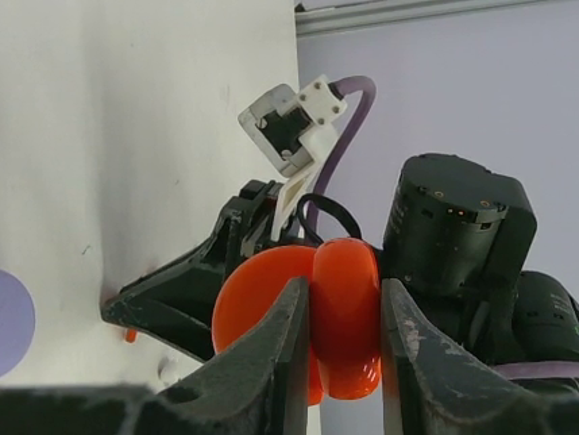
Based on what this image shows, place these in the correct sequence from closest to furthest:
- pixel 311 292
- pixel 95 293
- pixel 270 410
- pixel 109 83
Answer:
pixel 270 410 < pixel 311 292 < pixel 95 293 < pixel 109 83

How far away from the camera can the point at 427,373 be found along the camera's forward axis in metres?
0.080

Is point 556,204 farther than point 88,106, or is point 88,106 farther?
point 556,204

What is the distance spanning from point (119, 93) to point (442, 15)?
0.623m

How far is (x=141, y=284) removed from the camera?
32.8 cm

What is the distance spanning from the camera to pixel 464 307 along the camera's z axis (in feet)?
0.865

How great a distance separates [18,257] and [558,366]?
27.5 centimetres

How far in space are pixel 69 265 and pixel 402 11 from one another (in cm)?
69.9

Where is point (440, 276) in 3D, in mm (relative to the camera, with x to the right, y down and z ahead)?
(74, 29, 250)

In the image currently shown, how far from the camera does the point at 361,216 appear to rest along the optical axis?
847 mm

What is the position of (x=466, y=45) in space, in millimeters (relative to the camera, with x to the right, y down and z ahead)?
(281, -274, 809)

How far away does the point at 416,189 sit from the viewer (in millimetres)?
237

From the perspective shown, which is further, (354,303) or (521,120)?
(521,120)

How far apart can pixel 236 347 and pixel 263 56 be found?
62.2cm

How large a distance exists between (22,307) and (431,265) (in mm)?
190

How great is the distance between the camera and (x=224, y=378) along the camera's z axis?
8.2cm

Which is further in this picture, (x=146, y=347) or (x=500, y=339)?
(x=146, y=347)

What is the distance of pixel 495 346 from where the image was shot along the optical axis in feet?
0.845

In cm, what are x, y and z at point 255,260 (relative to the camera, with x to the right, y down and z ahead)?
(-1.0, 1.4, 17.0)

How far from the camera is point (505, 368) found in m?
0.248

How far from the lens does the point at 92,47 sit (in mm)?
349

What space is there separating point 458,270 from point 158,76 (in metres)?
0.288

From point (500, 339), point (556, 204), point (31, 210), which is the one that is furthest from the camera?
point (556, 204)
